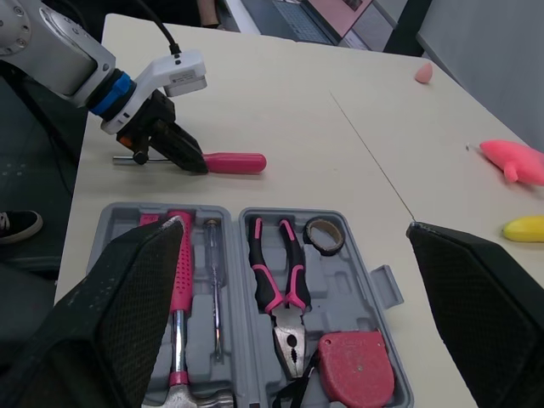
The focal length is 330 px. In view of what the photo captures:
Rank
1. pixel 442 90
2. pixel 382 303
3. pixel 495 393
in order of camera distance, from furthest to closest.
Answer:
1. pixel 442 90
2. pixel 382 303
3. pixel 495 393

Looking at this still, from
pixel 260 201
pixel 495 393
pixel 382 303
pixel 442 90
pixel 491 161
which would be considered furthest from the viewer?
pixel 442 90

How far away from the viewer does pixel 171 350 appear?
0.241 meters

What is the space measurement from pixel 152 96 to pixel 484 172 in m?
0.528

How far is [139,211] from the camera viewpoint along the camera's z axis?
31.8cm

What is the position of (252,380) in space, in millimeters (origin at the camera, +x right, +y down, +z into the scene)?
(-15, 124, 236)

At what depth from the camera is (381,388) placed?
0.818ft

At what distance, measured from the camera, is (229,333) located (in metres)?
0.256

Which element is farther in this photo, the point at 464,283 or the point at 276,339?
the point at 276,339

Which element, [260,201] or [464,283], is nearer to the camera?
[464,283]

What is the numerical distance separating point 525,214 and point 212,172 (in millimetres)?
467

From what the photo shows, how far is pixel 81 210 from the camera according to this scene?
321 millimetres

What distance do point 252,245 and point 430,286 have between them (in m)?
0.237

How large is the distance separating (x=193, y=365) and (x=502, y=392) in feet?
0.708

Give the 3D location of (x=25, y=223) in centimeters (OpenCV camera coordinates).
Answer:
(-75.6, 5.0, 99.9)

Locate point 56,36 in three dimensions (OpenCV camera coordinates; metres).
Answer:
(-0.182, -0.142, 0.274)

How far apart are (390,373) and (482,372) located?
219mm

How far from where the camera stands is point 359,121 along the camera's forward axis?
1.867 feet

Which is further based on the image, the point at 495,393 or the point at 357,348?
the point at 357,348

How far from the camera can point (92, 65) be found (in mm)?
302

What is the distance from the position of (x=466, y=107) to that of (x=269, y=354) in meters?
0.715

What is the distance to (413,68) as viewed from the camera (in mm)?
816

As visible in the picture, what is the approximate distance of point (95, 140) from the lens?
39.0 cm
